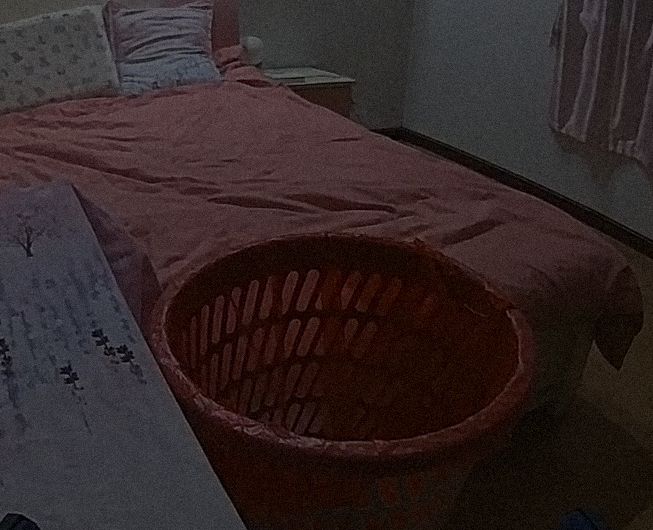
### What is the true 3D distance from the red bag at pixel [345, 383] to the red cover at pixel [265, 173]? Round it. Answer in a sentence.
Measured in 3D, the distance from the red bag at pixel [345, 383] to the red cover at pixel [265, 173] is 0.9 m.

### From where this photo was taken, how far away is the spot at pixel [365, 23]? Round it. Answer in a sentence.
Looking through the camera, the spot at pixel [365, 23] is about 2.9 m away.

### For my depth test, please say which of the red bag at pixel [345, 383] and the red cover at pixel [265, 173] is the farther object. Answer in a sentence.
From the camera's viewpoint, the farther of the red bag at pixel [345, 383] and the red cover at pixel [265, 173] is the red cover.

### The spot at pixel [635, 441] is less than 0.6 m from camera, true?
no

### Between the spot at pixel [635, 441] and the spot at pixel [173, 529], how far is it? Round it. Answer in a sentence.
The straight-line distance between the spot at pixel [173, 529] and the spot at pixel [635, 441] is 1.4 m.

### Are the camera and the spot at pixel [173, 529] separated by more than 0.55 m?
no

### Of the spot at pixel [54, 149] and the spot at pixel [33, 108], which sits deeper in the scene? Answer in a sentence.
Of the spot at pixel [54, 149] and the spot at pixel [33, 108], the one sitting further away is the spot at pixel [33, 108].

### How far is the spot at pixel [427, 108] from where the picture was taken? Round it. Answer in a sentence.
Seen from the camera, the spot at pixel [427, 108] lies at a depth of 3.2 m.

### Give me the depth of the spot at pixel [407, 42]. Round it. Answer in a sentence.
Relative to the camera, the spot at pixel [407, 42] sits at a depth of 3.1 m.

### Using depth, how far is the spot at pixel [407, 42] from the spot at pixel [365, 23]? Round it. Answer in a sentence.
The segment joining the spot at pixel [407, 42] and the spot at pixel [365, 23] has a length of 0.3 m.

